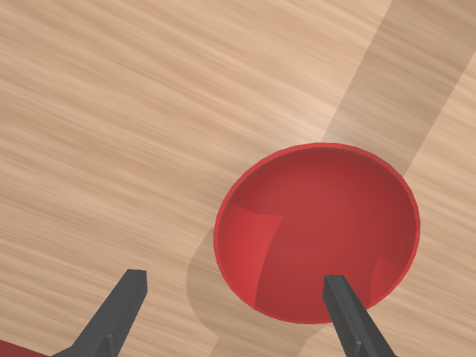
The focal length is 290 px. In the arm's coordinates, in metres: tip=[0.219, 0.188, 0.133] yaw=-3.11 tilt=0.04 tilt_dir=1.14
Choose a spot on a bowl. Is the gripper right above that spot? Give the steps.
Bowl: at (315, 230)
Where the gripper would land: (239, 196)
Gap right in the picture: about 0.066 m
Gap up in the picture: about -0.036 m
Picture right, in the arm's axes = (cos(yaw), sin(yaw)) = (cos(-3.11), sin(-3.11)) = (-1.000, -0.032)
Picture up, in the arm's axes = (-sin(yaw), cos(yaw)) = (0.032, -1.000)
Move = gap right * picture right + gap up * picture up = 0.066 * (-1.000, -0.032) + (-0.036) * (0.032, -1.000) = (-0.067, 0.034) m
New position = tip + move = (0.219, 0.188) + (-0.067, 0.034) = (0.152, 0.222) m
Distance to move = sqrt((-0.067)^2 + 0.034^2) = 0.075 m
Lined up (within 0.02 m)? 0.075 >= 0.02, so no
